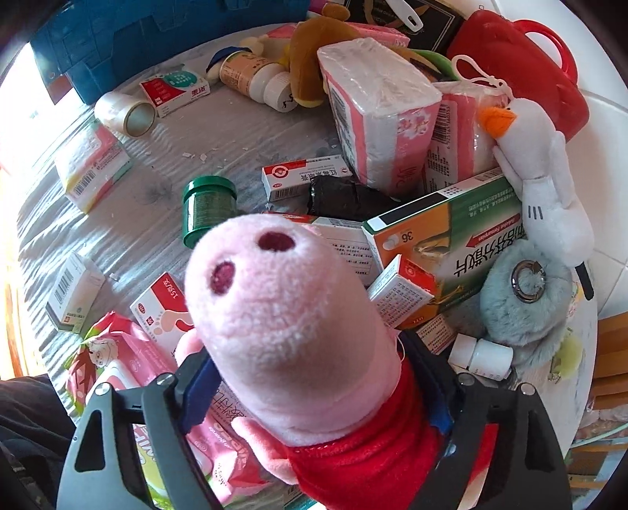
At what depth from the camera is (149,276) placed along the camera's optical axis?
15.7cm

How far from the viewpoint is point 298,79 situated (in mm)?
170

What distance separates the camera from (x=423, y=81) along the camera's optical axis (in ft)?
0.316

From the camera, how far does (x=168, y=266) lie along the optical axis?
162 millimetres

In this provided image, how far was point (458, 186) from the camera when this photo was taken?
0.432 feet

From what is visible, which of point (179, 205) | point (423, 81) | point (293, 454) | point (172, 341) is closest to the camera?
point (293, 454)

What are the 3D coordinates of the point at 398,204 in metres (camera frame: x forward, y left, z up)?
(0.180, -0.067, 0.048)

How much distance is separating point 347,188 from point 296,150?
0.079 metres

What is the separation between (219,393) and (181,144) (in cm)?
22.7

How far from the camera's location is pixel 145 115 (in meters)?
0.177

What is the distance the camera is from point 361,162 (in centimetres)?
16.1

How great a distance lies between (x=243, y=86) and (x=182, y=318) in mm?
239

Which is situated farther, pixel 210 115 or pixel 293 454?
pixel 210 115

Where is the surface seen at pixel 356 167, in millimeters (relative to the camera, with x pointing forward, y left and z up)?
(180, -34, 79)

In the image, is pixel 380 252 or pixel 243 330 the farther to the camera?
pixel 380 252

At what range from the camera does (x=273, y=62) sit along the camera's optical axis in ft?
0.614

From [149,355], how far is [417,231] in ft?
0.567
